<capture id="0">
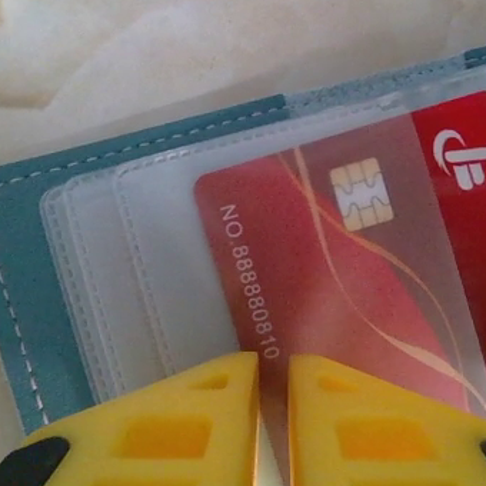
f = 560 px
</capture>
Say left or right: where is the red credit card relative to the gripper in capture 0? right
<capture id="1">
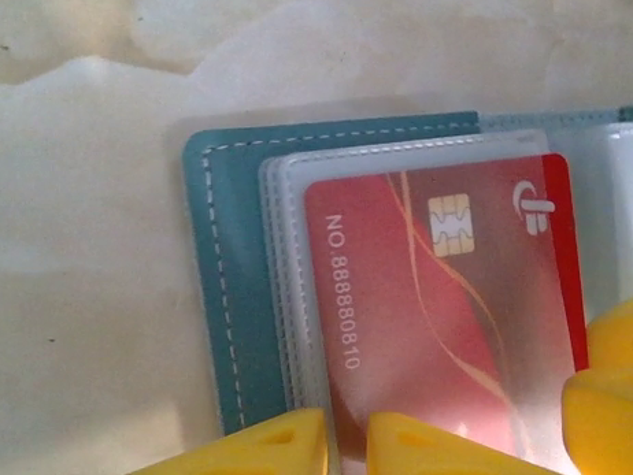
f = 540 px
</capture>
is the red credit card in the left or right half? right
